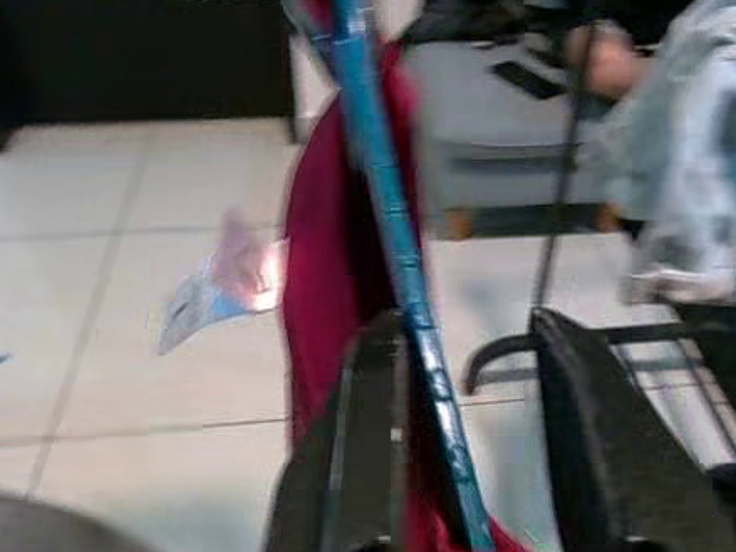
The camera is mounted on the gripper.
> Please compute the straight-line distance between the surface at [373, 408] and the surface at [636, 168]. Reply in plain English.
Around 0.564m.
> Need depth of the surface at [636, 168] from the camera. Reply in plain English.
Its depth is about 0.581m.
> Estimate the distance from the camera to the surface at [713, 91]. Reply in plain English.
Looks like 0.474m.
> I want to know how far the surface at [713, 91] is from the surface at [730, 150]. Reply in plain English.
~0.058m
> Is the camera more than 0.1m away from the surface at [621, 453]?
No
